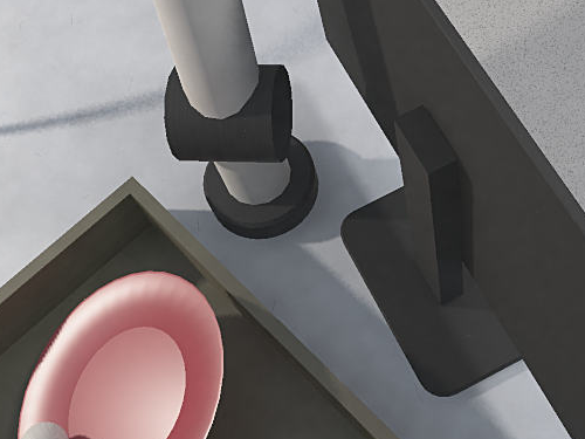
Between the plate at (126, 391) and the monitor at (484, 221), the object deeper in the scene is the plate.
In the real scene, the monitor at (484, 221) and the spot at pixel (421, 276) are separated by 243 mm, point to point.
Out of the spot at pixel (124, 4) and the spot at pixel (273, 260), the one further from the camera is the spot at pixel (124, 4).
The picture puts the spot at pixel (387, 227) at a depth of 980 mm.
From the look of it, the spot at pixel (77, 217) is 1062 mm from the camera.
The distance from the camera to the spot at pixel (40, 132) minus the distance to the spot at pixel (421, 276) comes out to 171 mm.
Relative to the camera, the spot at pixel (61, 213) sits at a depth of 1068 mm.
